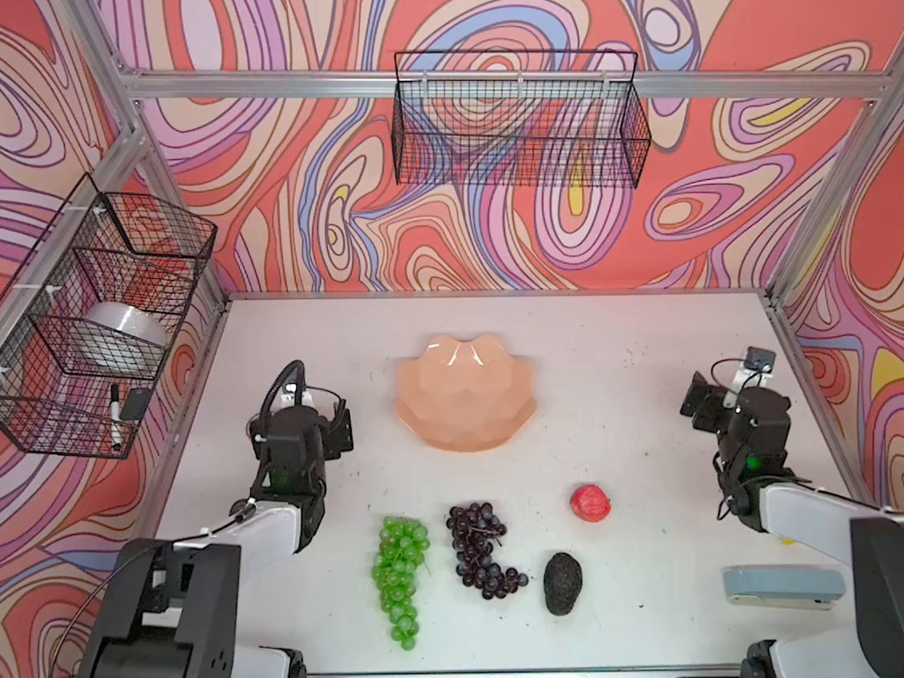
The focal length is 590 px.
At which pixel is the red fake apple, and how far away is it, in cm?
(591, 504), 88.8 cm
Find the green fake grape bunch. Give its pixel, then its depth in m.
(403, 540), 0.849 m
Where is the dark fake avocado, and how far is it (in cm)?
(563, 575), 81.5 cm
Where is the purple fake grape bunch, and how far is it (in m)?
(475, 530), 0.862 m
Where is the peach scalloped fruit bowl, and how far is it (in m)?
(459, 395), 1.061 m
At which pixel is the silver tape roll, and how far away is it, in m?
(118, 325), 0.749 m
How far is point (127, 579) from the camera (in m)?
0.455
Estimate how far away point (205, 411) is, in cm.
105.9
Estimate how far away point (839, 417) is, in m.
1.094
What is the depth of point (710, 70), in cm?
93.3
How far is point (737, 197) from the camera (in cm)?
112.3
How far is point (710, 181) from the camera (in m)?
1.088
